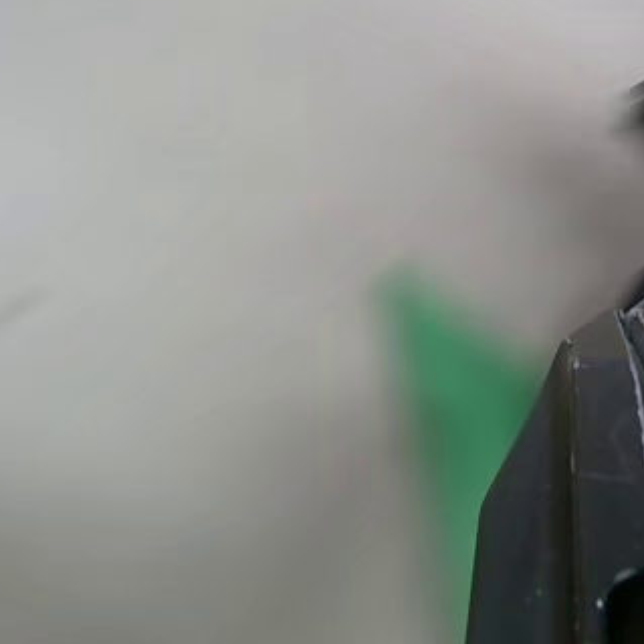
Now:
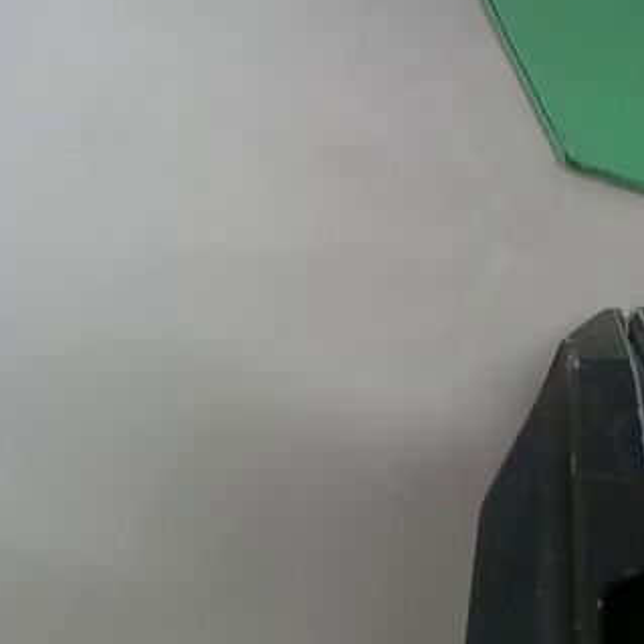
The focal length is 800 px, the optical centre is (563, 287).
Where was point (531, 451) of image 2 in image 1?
on the gripper
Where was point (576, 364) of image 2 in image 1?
on the gripper
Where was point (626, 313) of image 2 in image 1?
moved
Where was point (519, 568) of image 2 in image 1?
on the gripper
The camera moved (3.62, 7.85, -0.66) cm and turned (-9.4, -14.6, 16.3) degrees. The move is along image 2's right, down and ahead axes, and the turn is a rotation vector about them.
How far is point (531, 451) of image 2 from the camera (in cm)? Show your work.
In image 1: it moves with the camera, so can't triangulate
Estimated depth ≈ 7.1 cm
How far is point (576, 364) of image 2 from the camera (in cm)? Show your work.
In image 1: it moves with the camera, so can't triangulate
Estimated depth ≈ 7.8 cm
